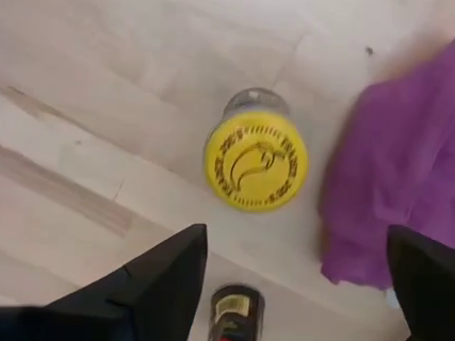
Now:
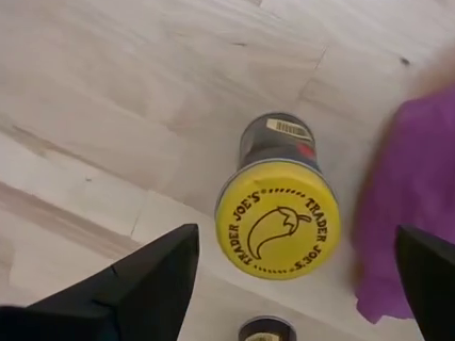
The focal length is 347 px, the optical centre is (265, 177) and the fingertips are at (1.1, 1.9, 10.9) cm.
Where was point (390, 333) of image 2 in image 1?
[350, 300]
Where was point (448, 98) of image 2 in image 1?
[403, 82]
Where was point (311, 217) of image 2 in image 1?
[285, 155]
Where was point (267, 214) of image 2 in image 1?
[249, 150]
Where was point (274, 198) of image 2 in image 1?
[255, 136]
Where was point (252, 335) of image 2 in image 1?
[224, 297]
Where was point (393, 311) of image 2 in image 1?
[353, 273]
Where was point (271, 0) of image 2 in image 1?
out of view
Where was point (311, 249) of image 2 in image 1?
[283, 184]
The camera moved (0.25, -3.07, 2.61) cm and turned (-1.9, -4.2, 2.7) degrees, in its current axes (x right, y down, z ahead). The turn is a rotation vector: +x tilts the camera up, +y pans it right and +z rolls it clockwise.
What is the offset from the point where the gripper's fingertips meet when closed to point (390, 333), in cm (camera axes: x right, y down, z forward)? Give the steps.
Same point in image 1: (350, 300)
Lens distortion: small
Without the rotation = (350, 300) rotated by (1.9, 4.2, -2.7) degrees = (382, 285)
Shift in y = 285 - 333 = -48 px
Pixels from centre = 285 - 177 = 108 px
Depth = (focal length × move down - pixels from centre × move ahead) / shift = (347 × (-3.07) - 108 × 2.61) / (-48) = (-1065.29 - 281.88) / (-48) = -1347.17 / (-48) = 28.1 cm
Right of the camera = (x - centre x) × depth / focal length = (390 - 265) × 28.1 / 347 = 10.1 cm
Down from the camera = (y - centre y) × depth / focal length = (333 - 177) × 28.1 / 347 = 12.6 cm
Offset = (right, down, depth) - fingertips = (10.1, 12.6, 28.1) - (1.1, 1.9, 10.9) = (9.0, 10.7, 17.2) cm
If I closed now, would that point be between the fingertips? no
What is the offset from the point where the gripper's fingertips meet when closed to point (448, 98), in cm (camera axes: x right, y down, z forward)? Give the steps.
Same point in image 1: (403, 82)
Lens distortion: small
Without the rotation = (403, 82) rotated by (1.9, 4.2, -2.7) degrees = (430, 59)
Shift in y = 59 - 98 = -39 px
Pixels from centre = 59 - 177 = -118 px
Depth = (focal length × move down - pixels from centre × move ahead) / shift = (347 × (-3.07) - (-118) × 2.61) / (-39) = (-1065.29 - (-307.98)) / (-39) = -757.31 / (-39) = 19.4 cm
Right of the camera = (x - centre x) × depth / focal length = (448 - 265) × 19.4 / 347 = 10.2 cm
Down from the camera = (y - centre y) × depth / focal length = (98 - 177) × 19.4 / 347 = -4.4 cm
Offset = (right, down, depth) - fingertips = (10.2, -4.4, 19.4) - (1.1, 1.9, 10.9) = (9.1, -6.3, 8.5) cm
If I closed now, would that point be between the fingertips? no
